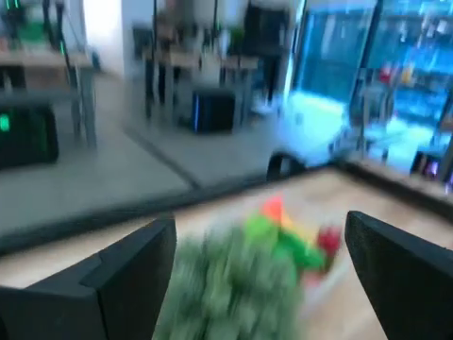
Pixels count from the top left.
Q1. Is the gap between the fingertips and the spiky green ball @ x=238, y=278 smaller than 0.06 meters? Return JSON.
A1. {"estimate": false}

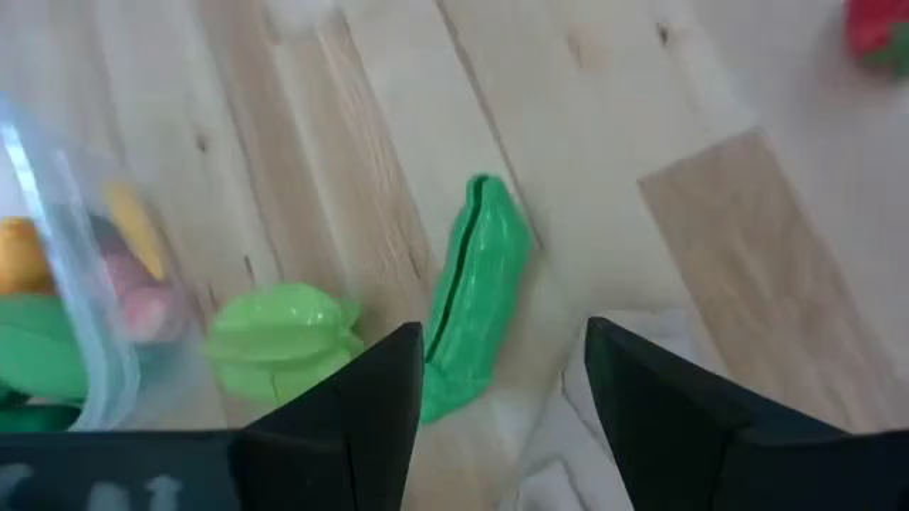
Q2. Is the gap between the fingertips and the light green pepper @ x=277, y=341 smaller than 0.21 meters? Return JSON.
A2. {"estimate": true}

